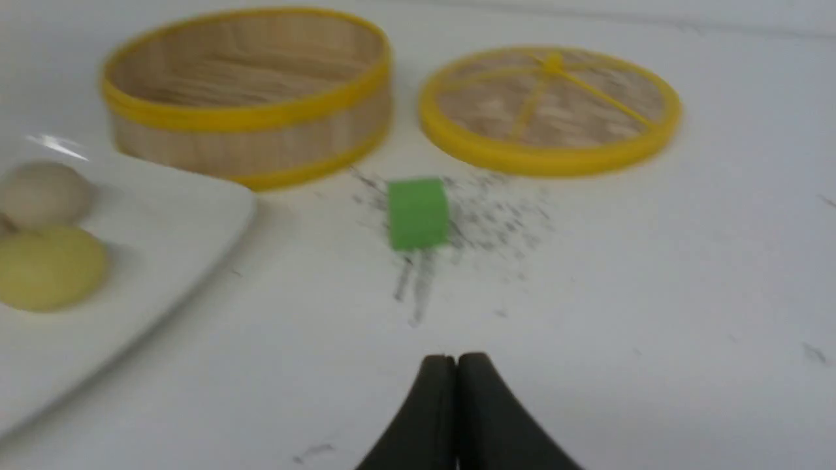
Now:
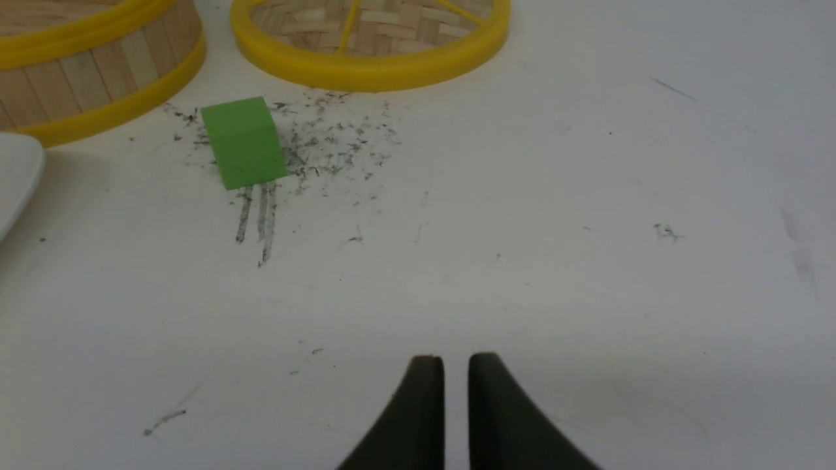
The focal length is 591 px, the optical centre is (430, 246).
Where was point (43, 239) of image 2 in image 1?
[242, 271]
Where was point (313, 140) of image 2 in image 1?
[474, 216]
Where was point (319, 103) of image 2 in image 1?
[483, 182]
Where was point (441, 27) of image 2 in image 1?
[609, 126]
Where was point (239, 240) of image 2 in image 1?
[397, 298]
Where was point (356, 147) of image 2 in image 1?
[512, 228]
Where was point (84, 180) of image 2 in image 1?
[280, 226]
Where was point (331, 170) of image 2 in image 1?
[486, 246]
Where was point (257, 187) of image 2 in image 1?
[419, 252]
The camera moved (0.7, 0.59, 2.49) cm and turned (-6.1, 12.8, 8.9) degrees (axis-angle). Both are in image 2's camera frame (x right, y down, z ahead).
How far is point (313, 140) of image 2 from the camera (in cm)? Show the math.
Same point in image 1: (474, 216)
Lens distortion: small
With the camera's turn undone = (474, 216) rotated by (6.1, -12.8, -8.9) degrees = (331, 156)
Parallax in x = 331 − 313 = 18 px
Pixels from centre = 331 − 430 = -99 px
Depth = (focal length × move right − pixels from centre × move ahead) / parallax = (591 × 0.7 − (-99) × 2.49) / 18 = (413.7 − (-246.51)) / 18 = 660.21 / 18 = 36.7 cm
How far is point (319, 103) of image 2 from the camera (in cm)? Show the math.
Same point in image 1: (483, 182)
Lens distortion: small
With the camera's turn undone = (483, 182) rotated by (6.1, -12.8, -8.9) degrees = (335, 119)
Parallax in x = 335 − 319 = 16 px
Pixels from centre = 335 − 430 = -95 px
Depth = (focal length × move right − pixels from centre × move ahead) / parallax = (591 × 0.7 − (-95) × 2.49) / 16 = (413.7 − (-236.55)) / 16 = 650.25 / 16 = 40.6 cm
